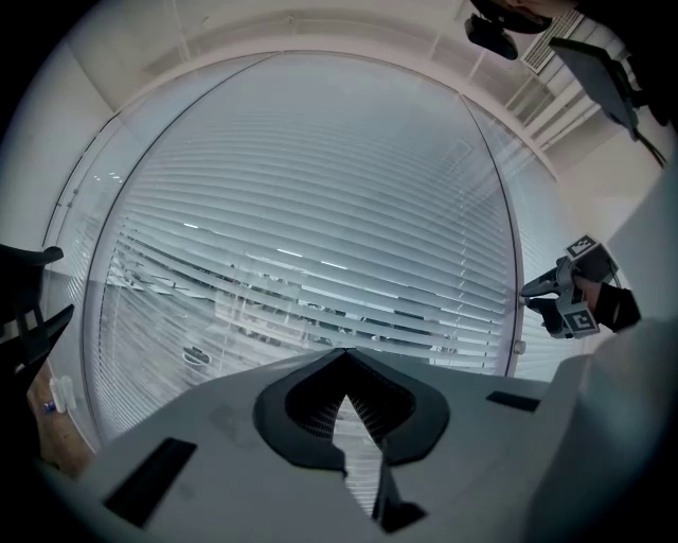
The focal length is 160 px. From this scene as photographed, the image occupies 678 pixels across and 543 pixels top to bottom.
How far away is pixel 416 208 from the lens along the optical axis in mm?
274

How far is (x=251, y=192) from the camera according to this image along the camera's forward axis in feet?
0.793

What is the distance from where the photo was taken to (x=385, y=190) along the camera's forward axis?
273 millimetres

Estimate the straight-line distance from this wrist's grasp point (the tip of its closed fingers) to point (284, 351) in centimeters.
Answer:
14.3

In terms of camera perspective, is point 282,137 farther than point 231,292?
Yes

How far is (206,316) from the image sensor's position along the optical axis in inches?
7.85

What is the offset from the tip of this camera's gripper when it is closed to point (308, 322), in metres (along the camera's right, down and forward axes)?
(-0.054, 0.021, 0.107)

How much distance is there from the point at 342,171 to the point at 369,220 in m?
0.112

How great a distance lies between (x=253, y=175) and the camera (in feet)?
0.814

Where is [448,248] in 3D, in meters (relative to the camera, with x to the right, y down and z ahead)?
(0.202, -0.042, 0.267)

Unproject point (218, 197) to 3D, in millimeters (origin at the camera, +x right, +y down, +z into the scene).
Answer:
(-221, -132, 233)

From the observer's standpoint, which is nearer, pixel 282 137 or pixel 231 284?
pixel 231 284

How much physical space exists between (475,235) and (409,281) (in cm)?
20.7

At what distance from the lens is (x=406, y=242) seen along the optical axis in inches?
10.09

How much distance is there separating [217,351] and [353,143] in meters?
0.459

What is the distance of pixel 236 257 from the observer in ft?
0.720

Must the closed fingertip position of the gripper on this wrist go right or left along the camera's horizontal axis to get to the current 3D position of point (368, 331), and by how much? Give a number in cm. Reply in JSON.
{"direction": "right", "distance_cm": 3.1}

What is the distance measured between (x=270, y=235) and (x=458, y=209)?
378mm

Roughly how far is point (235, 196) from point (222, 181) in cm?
5.4

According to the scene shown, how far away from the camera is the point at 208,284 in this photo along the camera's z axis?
0.208m

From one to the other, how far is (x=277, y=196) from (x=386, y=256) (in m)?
0.207

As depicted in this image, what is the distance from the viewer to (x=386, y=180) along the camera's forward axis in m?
0.278

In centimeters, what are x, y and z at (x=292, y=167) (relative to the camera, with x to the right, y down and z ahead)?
(-9.0, -19.3, 26.0)

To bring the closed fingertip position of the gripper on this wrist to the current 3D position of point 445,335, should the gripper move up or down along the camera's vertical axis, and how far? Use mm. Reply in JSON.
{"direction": "down", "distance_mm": 59}

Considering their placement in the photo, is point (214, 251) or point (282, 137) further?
point (282, 137)
